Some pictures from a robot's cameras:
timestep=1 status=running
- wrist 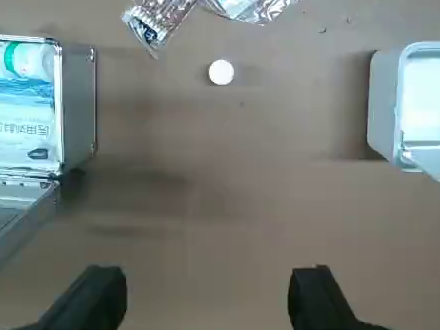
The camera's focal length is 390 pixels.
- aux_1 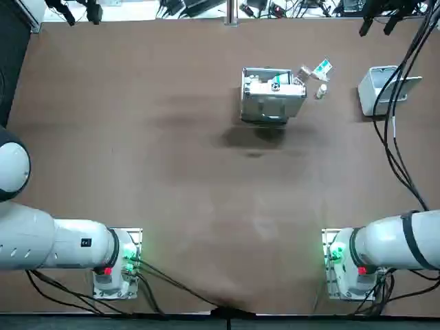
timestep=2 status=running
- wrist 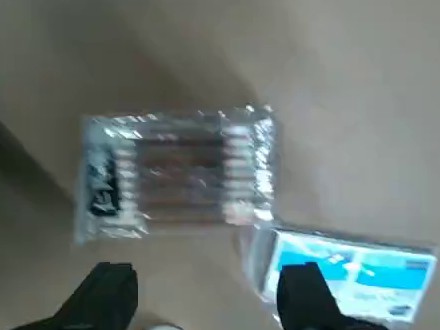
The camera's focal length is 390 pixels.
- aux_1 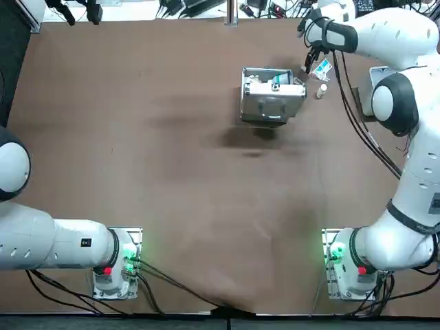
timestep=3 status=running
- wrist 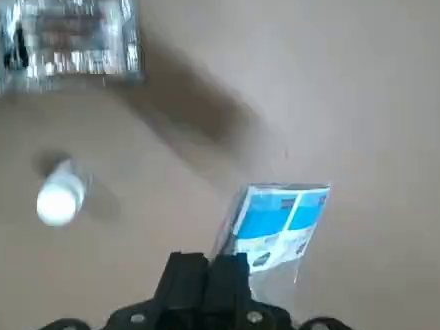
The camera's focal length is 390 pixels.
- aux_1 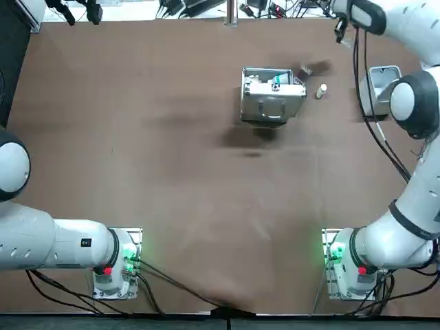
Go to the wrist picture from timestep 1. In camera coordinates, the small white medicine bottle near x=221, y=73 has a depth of 20.8 inches.
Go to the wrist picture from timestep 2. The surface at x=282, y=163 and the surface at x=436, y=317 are 5.9 inches apart.
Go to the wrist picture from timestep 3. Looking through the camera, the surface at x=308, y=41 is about 12.8 inches away.
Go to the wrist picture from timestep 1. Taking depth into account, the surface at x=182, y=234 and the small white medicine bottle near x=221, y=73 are 9.9 inches apart.
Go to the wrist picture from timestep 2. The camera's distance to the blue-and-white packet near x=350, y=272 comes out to 9.3 inches.
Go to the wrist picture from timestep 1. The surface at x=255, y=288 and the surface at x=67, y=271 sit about 11.9 inches from each other.
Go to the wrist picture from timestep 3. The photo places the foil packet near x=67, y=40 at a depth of 12.0 inches.
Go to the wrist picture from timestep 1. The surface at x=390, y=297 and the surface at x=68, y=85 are 22.5 inches apart.
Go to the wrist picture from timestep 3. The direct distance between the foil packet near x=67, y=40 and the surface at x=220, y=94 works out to 5.1 inches.
